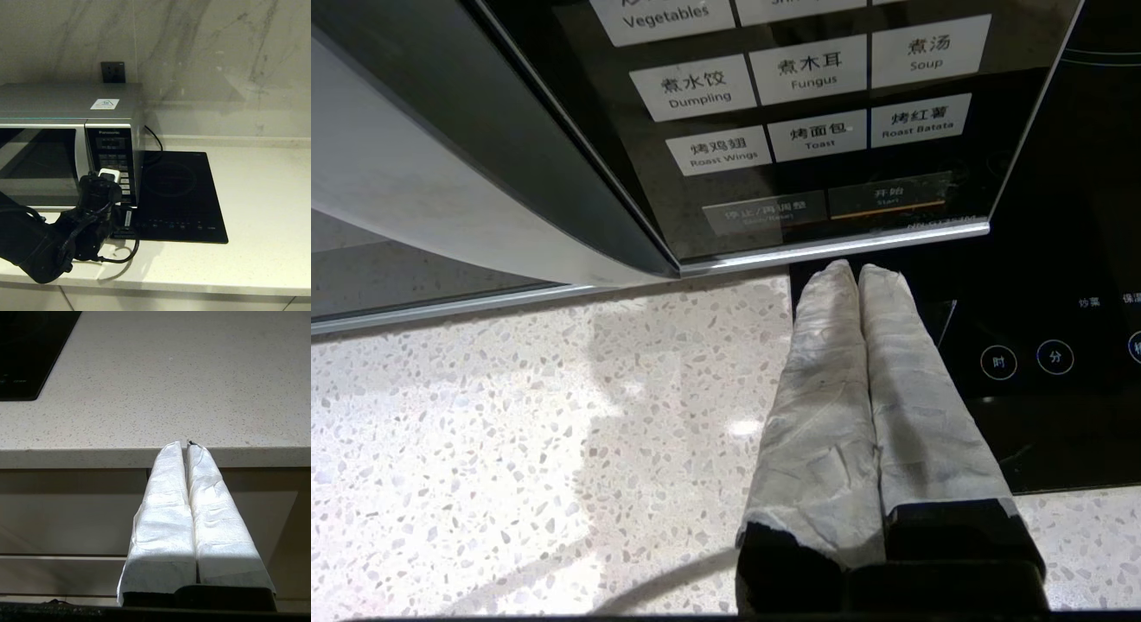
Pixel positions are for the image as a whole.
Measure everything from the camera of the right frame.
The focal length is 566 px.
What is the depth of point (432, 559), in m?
0.201
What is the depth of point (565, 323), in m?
0.225
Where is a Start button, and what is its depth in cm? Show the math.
Location: (887, 196)
Edges: (829, 205), (950, 186)
Size in the image = √((950 - 829)² + (205 - 186)²) = 122 px
Actual size ≈ 3.4 cm
Distance from the camera = focal length · actual size / size in the image = 566 · 3.4 / 122 = 15.8 cm
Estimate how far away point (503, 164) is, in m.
0.095
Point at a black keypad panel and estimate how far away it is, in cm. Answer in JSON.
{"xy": [800, 104], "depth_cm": 11.8}
